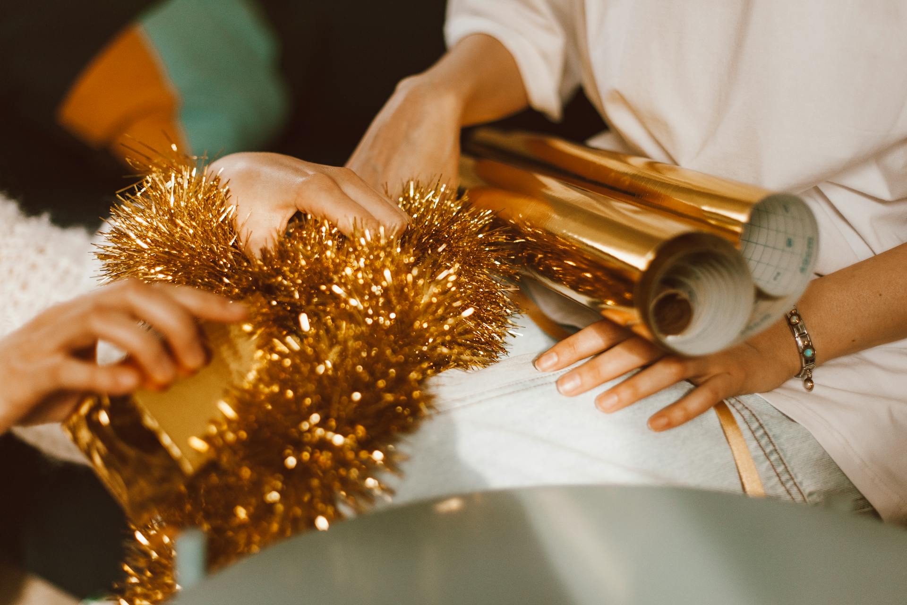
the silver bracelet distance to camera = 48.9 cm
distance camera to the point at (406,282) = 39.7 cm
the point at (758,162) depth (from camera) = 53.1 cm
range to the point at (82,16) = 58.5 cm
